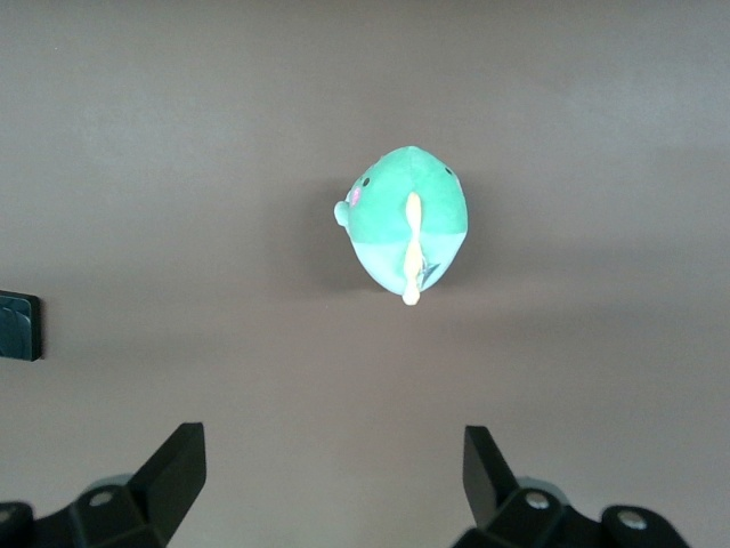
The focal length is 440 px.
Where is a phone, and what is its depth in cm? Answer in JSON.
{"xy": [19, 325], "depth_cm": 55.4}
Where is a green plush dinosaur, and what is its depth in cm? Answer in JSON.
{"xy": [407, 218], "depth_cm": 34.5}
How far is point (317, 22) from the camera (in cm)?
48.1
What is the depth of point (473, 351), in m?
0.559
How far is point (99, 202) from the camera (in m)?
0.527
